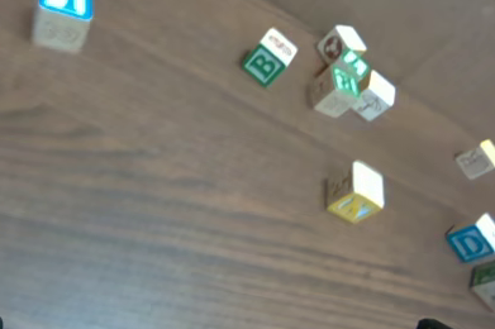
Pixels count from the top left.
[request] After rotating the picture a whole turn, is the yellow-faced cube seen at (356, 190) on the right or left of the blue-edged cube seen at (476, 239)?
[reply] left
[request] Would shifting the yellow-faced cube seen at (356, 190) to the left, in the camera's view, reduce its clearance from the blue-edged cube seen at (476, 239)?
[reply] no
